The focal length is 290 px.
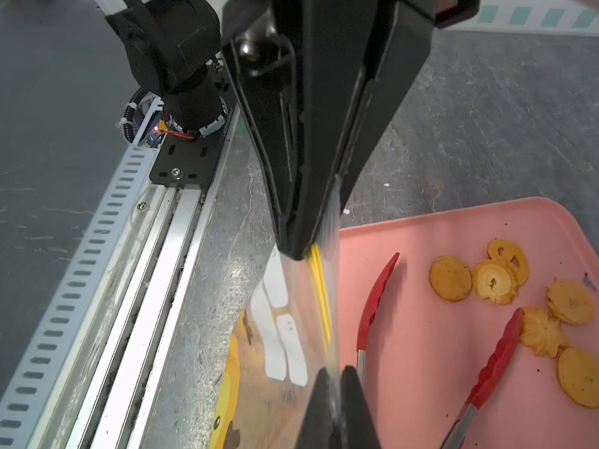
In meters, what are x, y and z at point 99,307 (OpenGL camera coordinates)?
(-0.188, -0.074, -0.310)

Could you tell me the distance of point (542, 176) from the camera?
1.043 feet

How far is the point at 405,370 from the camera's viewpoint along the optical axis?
246 millimetres

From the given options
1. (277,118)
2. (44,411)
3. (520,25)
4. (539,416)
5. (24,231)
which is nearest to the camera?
(277,118)

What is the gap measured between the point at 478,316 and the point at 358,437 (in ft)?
0.81

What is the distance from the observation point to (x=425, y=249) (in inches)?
11.49

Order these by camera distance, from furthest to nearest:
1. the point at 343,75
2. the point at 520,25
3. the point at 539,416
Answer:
the point at 520,25
the point at 539,416
the point at 343,75

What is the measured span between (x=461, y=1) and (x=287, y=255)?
0.11 metres

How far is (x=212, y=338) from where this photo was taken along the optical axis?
283 millimetres

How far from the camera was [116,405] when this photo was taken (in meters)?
0.27

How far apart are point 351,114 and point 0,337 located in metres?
0.38

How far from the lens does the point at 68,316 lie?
0.31 metres

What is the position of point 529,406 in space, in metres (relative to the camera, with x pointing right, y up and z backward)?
(0.192, -0.141, -0.220)

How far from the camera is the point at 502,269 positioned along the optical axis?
258 millimetres

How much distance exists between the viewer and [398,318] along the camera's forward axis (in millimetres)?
266

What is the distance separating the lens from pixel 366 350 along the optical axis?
0.767 feet

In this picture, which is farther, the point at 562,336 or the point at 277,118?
the point at 562,336

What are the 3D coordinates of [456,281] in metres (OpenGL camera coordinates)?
(0.154, -0.052, -0.268)

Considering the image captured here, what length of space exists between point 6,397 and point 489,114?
0.58 m

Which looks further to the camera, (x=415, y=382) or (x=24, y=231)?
(x=24, y=231)

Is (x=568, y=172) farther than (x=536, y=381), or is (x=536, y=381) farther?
(x=568, y=172)

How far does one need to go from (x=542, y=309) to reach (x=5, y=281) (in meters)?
0.52

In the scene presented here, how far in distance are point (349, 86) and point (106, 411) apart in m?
0.31
